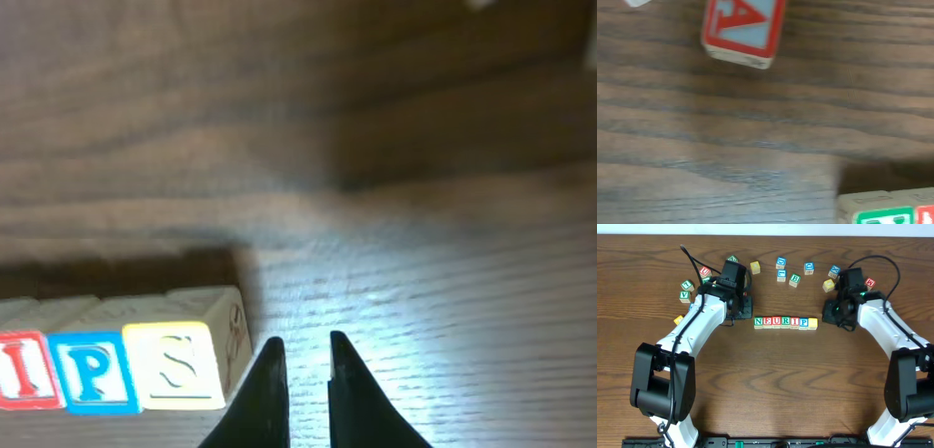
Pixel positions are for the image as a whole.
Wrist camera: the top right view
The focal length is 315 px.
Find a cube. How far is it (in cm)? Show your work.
Pixel: (744, 21)
Opposite edges: (705, 15), (780, 29)
Span in pixels = sqrt((780 - 705)^2 + (29 - 15)^2) = 76 px
True span ≈ 3.0 cm
Distance from the camera = focal length * true span / span in pixels = 315 * 3.0 / 76 = 12.4 cm
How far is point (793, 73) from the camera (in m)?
0.160
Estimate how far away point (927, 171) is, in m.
0.177
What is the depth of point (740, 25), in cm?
12.5
